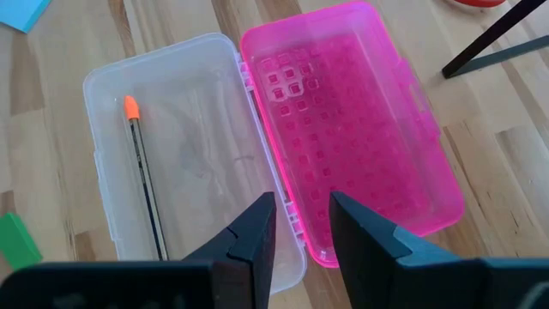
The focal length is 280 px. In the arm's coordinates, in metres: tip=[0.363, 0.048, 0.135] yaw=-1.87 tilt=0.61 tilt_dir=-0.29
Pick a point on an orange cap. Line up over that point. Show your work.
Orange cap: pixel (131, 108)
Going straight down, the gripper lands at: (294, 214)
Error right in the picture ≈ -0.149 m
Error up in the picture ≈ 0.096 m
Picture right, in the arm's axes = (cos(yaw), sin(yaw)) = (cos(-1.87), sin(-1.87)) = (-0.295, -0.956)
Picture up, in the arm's axes = (-sin(yaw), cos(yaw)) = (0.956, -0.295)
Move = error right × picture right + error up × picture up = -0.149 × (-0.295, -0.956) + 0.096 × (0.956, -0.295) = (0.136, 0.114) m
Target = tip + move = (0.363, 0.048) + (0.136, 0.114) = (0.499, 0.162) m
Length of the move = √(0.136² + 0.114²) = 0.177 m
Lined up before moving (within 0.02 m)? 0.177 ≥ 0.02, so no
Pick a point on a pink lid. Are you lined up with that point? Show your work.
Pink lid: pixel (360, 129)
Going straight down, the gripper lands at: (294, 214)
Error right in the picture ≈ 0.065 m
Error up in the picture ≈ 0.081 m
Picture right, in the arm's axes = (cos(yaw), sin(yaw)) = (cos(-1.87), sin(-1.87)) = (-0.295, -0.956)
Picture up, in the arm's axes = (-sin(yaw), cos(yaw)) = (0.956, -0.295)
Move = error right × picture right + error up × picture up = 0.065 × (-0.295, -0.956) + 0.081 × (0.956, -0.295) = (0.058, -0.086) m
Target = tip + move = (0.363, 0.048) + (0.058, -0.086) = (0.421, -0.038) m
Length of the move = √(0.058² + (-0.086)²) = 0.104 m
Lined up (within 0.02 m)? 0.104 ≥ 0.02, so no
